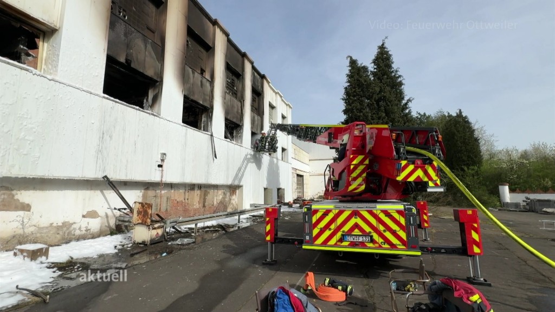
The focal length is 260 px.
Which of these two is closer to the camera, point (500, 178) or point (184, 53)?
point (184, 53)

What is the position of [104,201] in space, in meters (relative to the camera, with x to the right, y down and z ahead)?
(-6.06, 1.58, 8.92)

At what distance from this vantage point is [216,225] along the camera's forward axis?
11633 mm

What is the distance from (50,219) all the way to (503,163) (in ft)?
125

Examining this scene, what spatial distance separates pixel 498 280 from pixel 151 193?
446 inches

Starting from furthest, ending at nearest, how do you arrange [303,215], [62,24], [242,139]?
[242,139] > [62,24] > [303,215]

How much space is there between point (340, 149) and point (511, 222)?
45.0 ft

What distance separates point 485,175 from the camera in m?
27.3

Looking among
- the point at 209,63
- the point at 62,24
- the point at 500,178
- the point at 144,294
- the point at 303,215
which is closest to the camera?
the point at 144,294

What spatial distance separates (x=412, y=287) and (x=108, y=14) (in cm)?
1209

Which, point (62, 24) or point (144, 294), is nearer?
point (144, 294)

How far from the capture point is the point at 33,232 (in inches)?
274

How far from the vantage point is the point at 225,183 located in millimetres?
15992

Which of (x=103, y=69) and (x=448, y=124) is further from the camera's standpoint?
(x=448, y=124)

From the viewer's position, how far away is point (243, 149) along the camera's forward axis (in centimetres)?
1836

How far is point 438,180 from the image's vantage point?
19.4 feet

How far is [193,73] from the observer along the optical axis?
13.7 m

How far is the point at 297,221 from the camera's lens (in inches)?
548

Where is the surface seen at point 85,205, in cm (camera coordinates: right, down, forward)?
(-626, 160, 834)

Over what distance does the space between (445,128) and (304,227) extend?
1193 inches

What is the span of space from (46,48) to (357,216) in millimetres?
10151

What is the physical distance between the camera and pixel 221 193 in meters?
16.0

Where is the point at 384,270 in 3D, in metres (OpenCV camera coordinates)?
(2.34, 2.51, 5.59)
